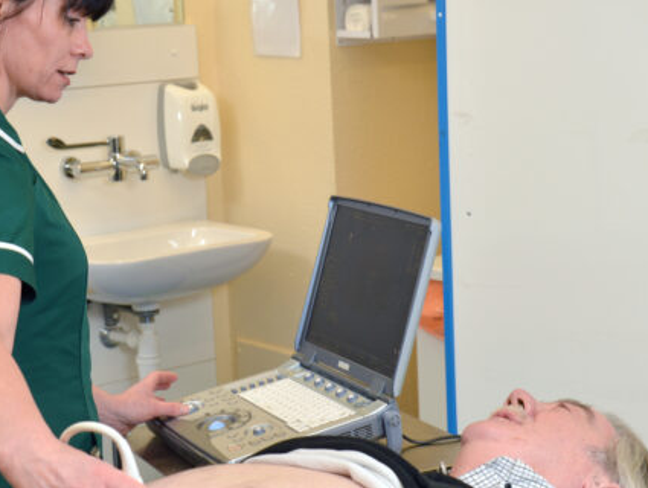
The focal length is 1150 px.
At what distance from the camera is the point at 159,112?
3356 mm

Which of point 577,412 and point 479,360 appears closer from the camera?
point 577,412

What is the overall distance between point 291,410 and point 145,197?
1.70 m

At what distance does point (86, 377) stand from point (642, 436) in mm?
1258

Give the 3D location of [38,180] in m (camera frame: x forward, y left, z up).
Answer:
(1.46, 0.36, 0.08)

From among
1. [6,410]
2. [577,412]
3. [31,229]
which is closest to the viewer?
[6,410]

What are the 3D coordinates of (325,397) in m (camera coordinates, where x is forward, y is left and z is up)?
(1.82, 0.00, -0.24)

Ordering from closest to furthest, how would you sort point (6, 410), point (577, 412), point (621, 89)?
point (6, 410)
point (577, 412)
point (621, 89)

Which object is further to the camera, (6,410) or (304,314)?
(304,314)

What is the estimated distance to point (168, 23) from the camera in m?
3.39

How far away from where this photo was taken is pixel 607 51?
2.26m

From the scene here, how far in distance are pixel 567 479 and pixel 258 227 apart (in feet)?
6.83

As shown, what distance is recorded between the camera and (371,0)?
307 cm

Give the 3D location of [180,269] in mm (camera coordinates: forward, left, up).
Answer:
(3020, 377, -66)

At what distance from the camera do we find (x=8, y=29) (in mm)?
1395

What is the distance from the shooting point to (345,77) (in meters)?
3.22

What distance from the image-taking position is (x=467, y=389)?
8.69ft

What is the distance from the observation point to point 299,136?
332 cm

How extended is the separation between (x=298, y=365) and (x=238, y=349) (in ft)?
5.70

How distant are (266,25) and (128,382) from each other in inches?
44.0

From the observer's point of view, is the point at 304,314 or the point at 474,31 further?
the point at 474,31

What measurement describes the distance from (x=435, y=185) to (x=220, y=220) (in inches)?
27.0

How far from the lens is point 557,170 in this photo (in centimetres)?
239
